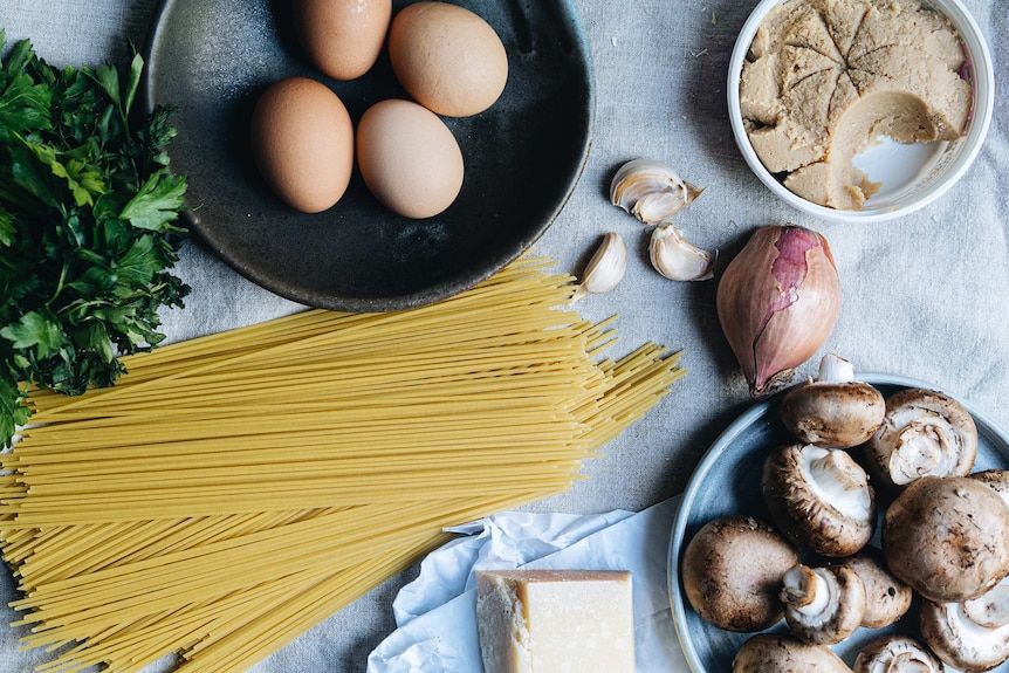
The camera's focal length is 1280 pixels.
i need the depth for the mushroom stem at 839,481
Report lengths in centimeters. 53.7
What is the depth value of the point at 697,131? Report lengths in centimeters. 58.0
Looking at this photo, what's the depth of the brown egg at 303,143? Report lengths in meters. 0.511
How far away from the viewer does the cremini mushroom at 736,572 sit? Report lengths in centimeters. 53.7
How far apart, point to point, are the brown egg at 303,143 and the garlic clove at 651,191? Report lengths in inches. 6.1
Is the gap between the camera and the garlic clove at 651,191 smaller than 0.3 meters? Nope.
